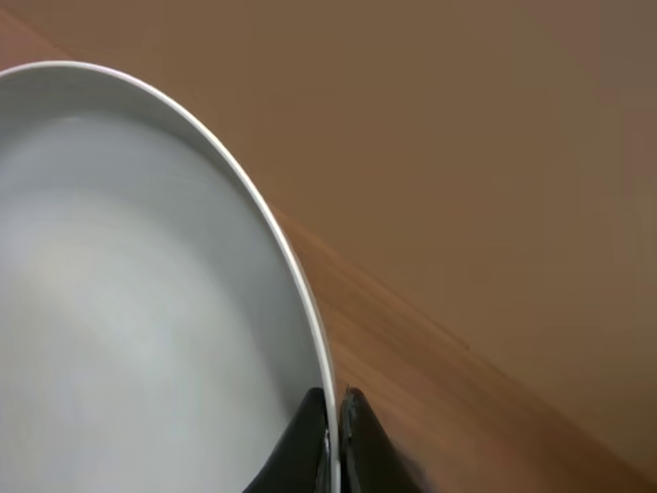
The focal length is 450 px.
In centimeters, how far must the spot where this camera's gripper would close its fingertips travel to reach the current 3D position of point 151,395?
4.8

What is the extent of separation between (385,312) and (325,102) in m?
0.278

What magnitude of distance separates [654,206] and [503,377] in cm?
31.9

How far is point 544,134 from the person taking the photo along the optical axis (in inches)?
17.70

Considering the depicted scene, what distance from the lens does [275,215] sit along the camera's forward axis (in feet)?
1.892

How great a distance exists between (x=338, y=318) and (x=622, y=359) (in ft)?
1.299

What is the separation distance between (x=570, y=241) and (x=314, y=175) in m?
0.310

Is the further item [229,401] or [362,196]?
[362,196]

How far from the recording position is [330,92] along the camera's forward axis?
0.476 metres

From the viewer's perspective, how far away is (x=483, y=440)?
0.548m

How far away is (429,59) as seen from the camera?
1.424 feet

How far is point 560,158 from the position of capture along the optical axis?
459 millimetres

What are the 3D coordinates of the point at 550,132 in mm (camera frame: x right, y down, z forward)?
(226, -116, 446)

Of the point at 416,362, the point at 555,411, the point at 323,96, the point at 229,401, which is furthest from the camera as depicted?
the point at 555,411

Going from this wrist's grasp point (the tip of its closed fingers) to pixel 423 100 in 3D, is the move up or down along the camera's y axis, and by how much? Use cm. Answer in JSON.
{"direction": "up", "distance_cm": 18.6}

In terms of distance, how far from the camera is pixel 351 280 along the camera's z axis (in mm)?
586

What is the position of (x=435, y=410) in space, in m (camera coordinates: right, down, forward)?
(0.129, 0.196, 0.531)

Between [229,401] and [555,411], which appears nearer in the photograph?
[229,401]

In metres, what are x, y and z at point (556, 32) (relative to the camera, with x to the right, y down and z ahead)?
(0.207, -0.194, 0.395)

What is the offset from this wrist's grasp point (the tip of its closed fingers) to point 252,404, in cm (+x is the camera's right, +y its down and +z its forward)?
(-1.9, 0.2, 0.8)

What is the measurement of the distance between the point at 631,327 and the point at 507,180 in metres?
0.270

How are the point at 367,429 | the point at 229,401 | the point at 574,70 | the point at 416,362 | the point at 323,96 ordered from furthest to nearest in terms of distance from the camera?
the point at 416,362 > the point at 323,96 > the point at 574,70 > the point at 229,401 > the point at 367,429

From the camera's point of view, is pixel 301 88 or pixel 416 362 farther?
pixel 416 362

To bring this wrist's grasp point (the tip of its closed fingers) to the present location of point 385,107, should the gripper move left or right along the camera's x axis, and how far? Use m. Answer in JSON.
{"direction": "right", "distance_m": 0.060}

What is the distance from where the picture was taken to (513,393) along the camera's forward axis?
648 mm

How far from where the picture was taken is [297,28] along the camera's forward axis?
17.55 inches

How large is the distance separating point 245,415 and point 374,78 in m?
0.418
